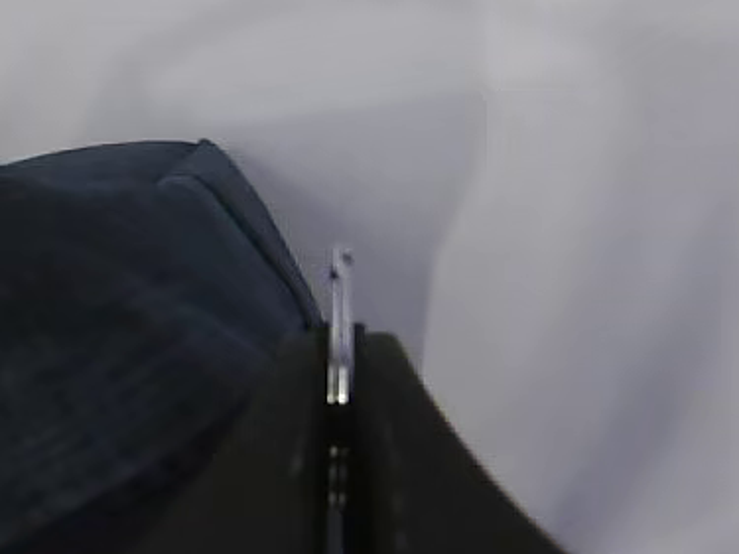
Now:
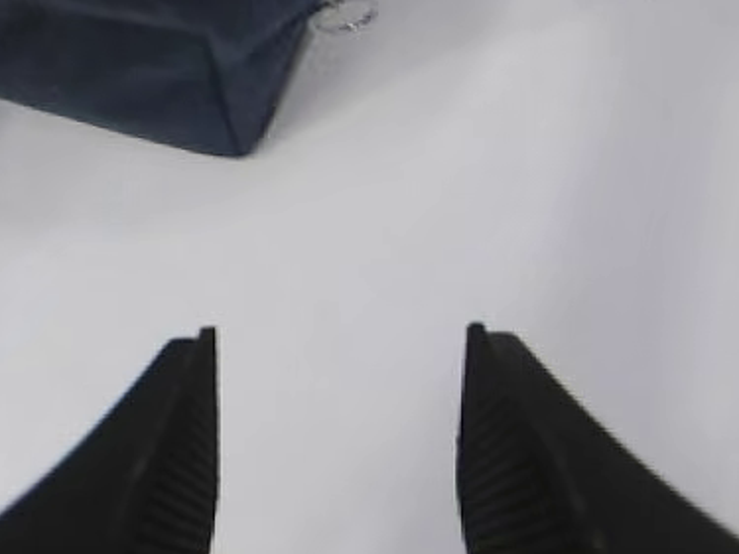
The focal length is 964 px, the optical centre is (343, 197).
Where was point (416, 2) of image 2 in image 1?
[474, 317]
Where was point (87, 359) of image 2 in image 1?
out of view
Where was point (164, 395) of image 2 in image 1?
on the gripper
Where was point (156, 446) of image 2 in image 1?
on the gripper
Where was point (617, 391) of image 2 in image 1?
out of view
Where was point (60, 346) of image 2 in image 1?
out of view
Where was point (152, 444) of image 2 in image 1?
on the gripper
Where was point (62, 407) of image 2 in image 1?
out of view
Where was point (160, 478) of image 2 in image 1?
on the gripper
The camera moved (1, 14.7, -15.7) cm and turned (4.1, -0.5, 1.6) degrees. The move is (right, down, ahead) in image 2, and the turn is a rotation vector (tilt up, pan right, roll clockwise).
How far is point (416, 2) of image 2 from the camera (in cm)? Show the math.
In image 1: (474, 317)
Lens distortion: small
Without the rotation = (474, 317) rotated by (-4.1, 0.5, -1.6) degrees = (488, 384)
Disparity in y = 384 - 2 = 382 px
Pixels from centre = 384 - 197 = 187 px
Depth = (focal length * move down - pixels from centre * move ahead) / disparity = (964 * 14.7 - 187 * (-15.7)) / 382 = (14170.8 - (-2935.9)) / 382 = 17106.7 / 382 = 44.8 cm
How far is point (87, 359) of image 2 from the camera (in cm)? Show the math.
In image 1: out of view, so can't triangulate
Depth ≈ 42.0 cm
